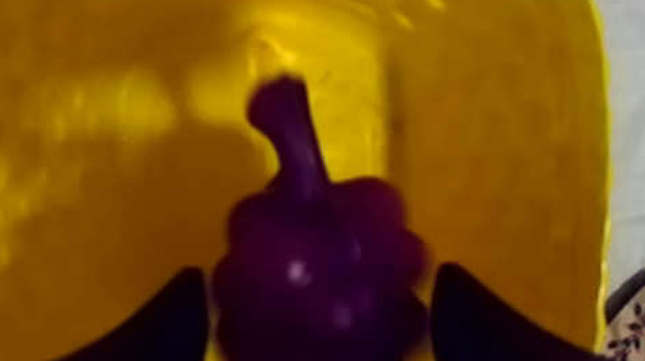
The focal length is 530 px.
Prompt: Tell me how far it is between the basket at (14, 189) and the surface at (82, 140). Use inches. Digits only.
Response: 2.0

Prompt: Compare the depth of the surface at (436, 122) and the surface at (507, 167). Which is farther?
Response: surface at (436, 122)

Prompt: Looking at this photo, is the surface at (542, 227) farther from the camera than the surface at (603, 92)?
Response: Yes

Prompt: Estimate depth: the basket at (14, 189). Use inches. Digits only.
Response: 6.0

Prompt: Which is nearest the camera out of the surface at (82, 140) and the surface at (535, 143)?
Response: surface at (535, 143)

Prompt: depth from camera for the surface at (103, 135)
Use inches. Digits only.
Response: 8.4

